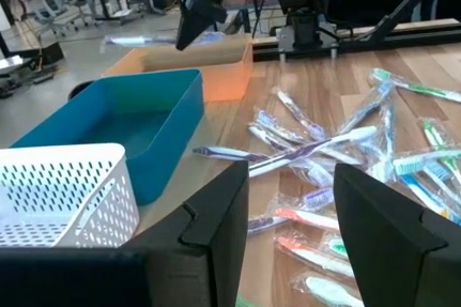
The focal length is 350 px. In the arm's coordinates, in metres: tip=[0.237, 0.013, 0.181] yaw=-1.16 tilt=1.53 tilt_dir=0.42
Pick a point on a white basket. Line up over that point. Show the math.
White basket: at (46, 196)
Going straight down, the gripper lands: below the picture
Offset right in the picture ≈ -0.261 m
Offset up in the picture ≈ 0.217 m
Picture right, in the arm's axes = (cos(yaw), sin(yaw)) = (cos(-1.16), sin(-1.16)) = (0.399, -0.917)
Picture up, in the arm's axes = (-sin(yaw), cos(yaw)) = (0.917, 0.399)
Move = offset right × picture right + offset up × picture up = -0.261 × (0.399, -0.917) + 0.217 × (0.917, 0.399) = (0.095, 0.326) m
New position = tip + move = (0.237, 0.013) + (0.095, 0.326) = (0.332, 0.339) m
Length of the move = √(0.095² + 0.326²) = 0.340 m
Lined up already (within 0.02 m)? 0.340 ≥ 0.02, so no
